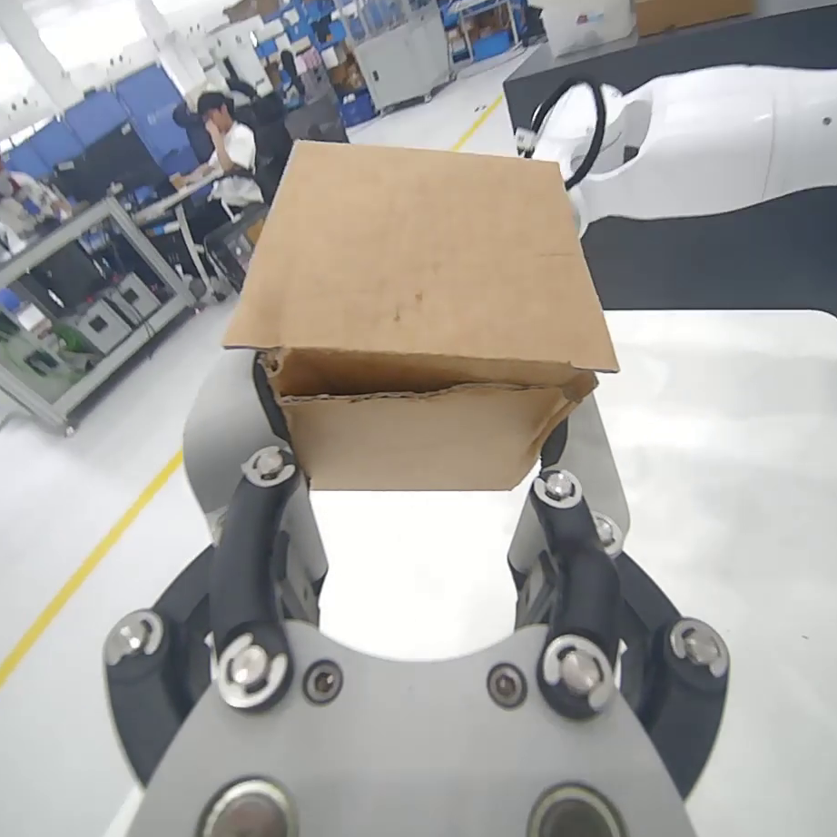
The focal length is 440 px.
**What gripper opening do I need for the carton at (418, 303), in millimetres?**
83 millimetres

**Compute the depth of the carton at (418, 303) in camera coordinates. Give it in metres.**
0.098 metres

